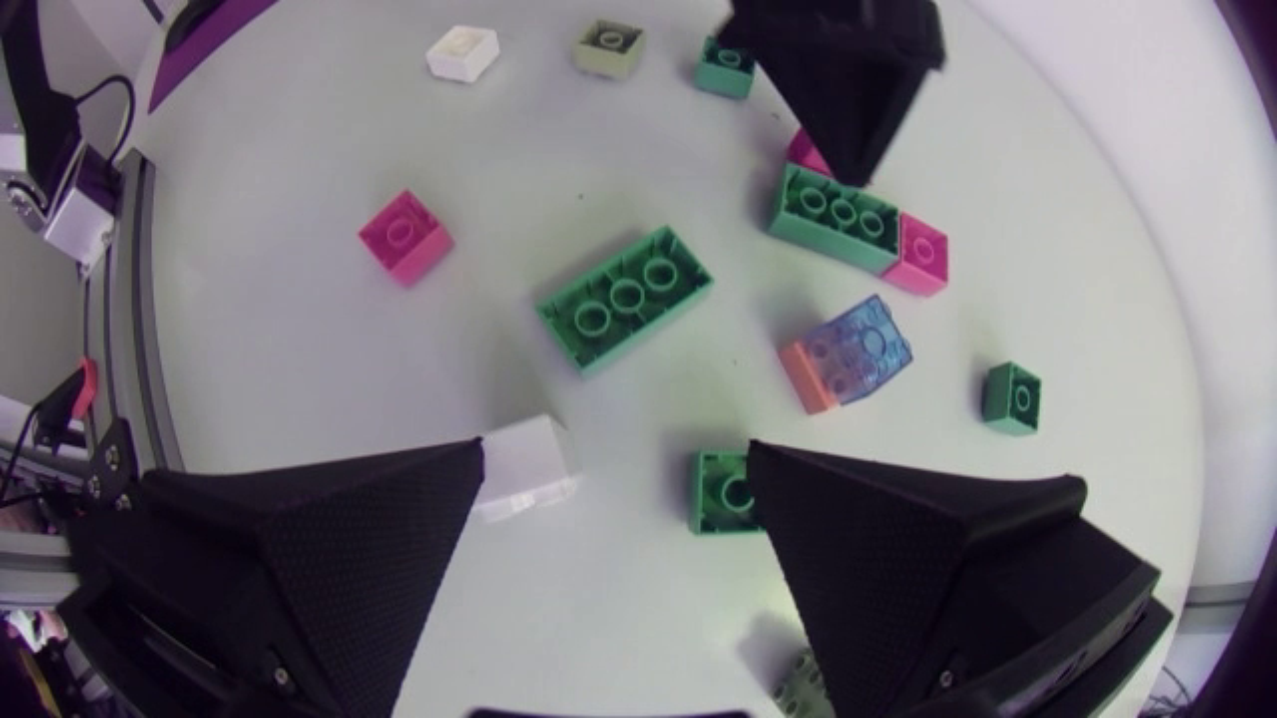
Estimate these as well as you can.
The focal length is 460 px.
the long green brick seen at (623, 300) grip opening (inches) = 1.3
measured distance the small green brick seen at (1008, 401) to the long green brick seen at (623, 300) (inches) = 8.0
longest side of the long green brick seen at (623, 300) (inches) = 2.5
